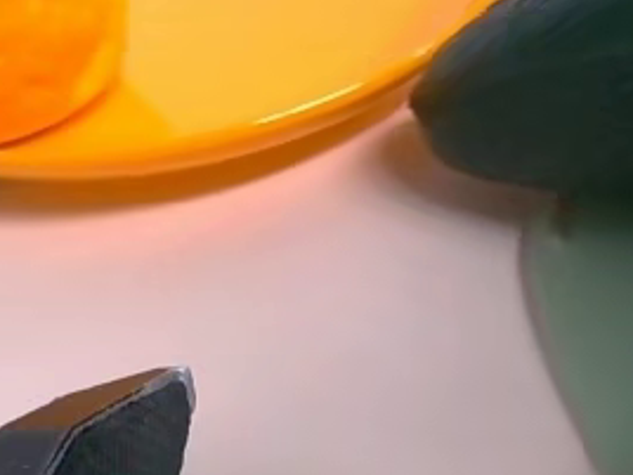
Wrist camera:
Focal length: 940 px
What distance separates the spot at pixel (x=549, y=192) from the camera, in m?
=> 0.198 m
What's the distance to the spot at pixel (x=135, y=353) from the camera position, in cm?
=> 18.4 cm
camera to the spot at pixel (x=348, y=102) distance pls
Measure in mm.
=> 207 mm
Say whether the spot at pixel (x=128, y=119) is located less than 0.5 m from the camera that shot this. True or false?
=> true
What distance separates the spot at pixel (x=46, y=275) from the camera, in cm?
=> 20.5 cm
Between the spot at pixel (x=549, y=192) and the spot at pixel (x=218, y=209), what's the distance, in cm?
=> 7.3 cm
